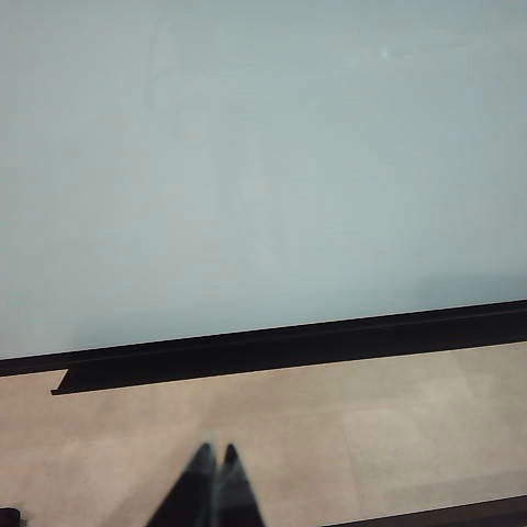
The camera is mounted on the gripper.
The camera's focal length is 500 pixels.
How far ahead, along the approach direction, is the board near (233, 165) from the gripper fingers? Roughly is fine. 26 centimeters.
